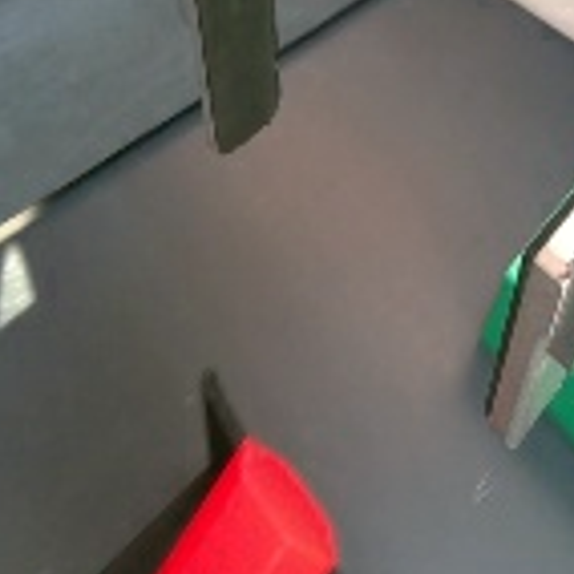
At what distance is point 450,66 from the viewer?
0.480 meters

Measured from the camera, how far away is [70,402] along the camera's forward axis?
0.340 metres

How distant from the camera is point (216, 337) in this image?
36.3 centimetres

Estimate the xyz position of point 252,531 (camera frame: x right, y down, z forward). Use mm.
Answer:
(-12, 63, 214)

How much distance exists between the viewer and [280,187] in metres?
0.416

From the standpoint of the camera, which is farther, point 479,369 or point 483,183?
point 483,183

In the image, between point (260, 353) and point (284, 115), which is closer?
point (260, 353)

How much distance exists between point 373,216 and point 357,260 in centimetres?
3.0

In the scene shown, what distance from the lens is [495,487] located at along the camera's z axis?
32.9 cm

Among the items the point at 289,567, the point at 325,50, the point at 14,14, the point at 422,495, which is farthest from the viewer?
the point at 325,50

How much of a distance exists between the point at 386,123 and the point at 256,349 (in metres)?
0.167

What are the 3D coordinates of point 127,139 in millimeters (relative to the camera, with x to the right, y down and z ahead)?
(-100, -69, 413)

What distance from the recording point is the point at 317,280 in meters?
0.384

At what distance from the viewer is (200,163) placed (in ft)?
1.380

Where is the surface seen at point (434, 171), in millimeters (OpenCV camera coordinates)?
(101, -59, 430)

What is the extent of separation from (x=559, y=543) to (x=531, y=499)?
0.073 ft

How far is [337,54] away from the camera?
1.564 feet

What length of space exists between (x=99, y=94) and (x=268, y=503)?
0.857 feet

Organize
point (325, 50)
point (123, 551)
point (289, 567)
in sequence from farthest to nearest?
point (325, 50)
point (123, 551)
point (289, 567)

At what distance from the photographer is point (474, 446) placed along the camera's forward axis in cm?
34.0

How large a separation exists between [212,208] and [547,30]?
0.994 ft

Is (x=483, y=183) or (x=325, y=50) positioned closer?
(x=483, y=183)

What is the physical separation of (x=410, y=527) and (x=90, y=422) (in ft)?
0.564
